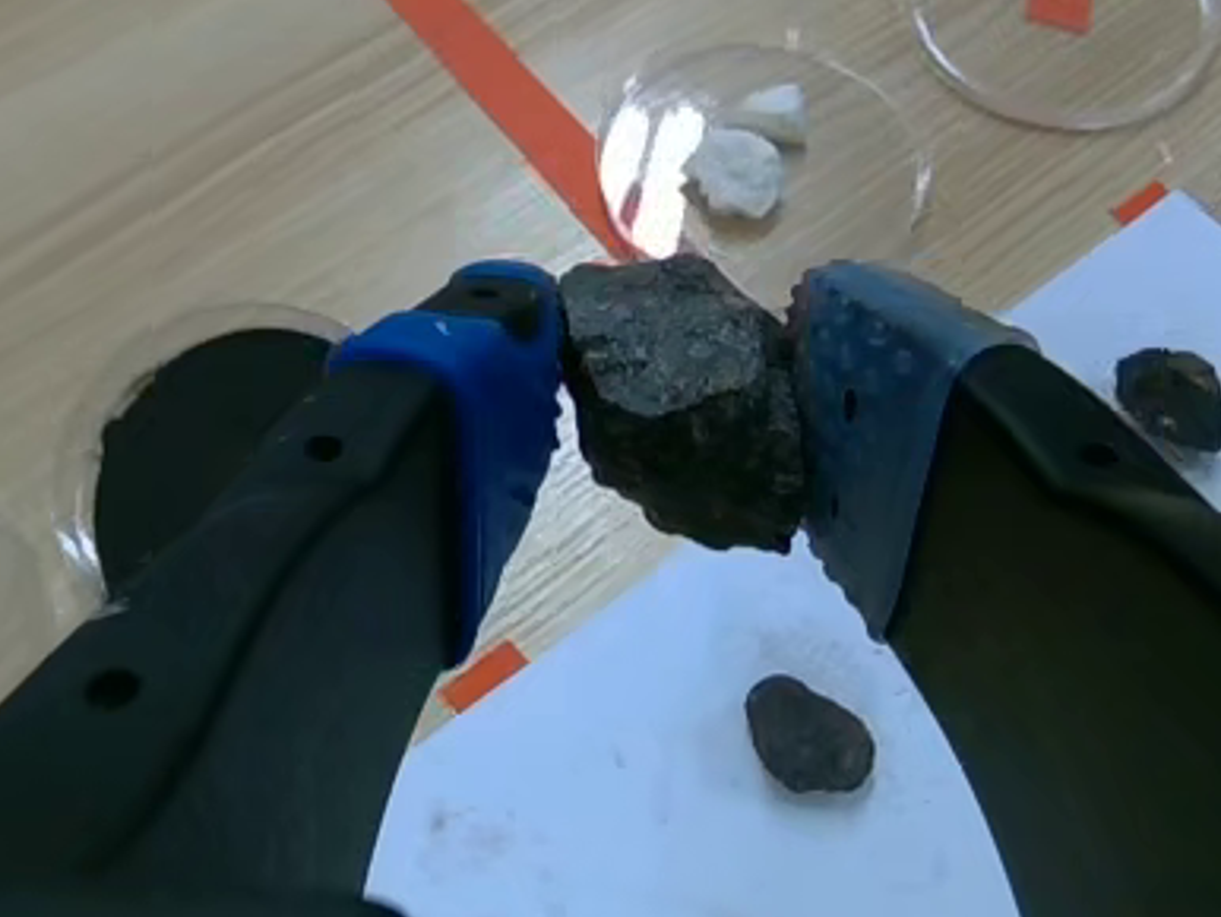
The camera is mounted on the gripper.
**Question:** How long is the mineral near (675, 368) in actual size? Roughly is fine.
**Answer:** Best guess, 4 centimetres.

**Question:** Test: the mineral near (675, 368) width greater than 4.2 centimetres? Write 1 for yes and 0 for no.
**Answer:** 0

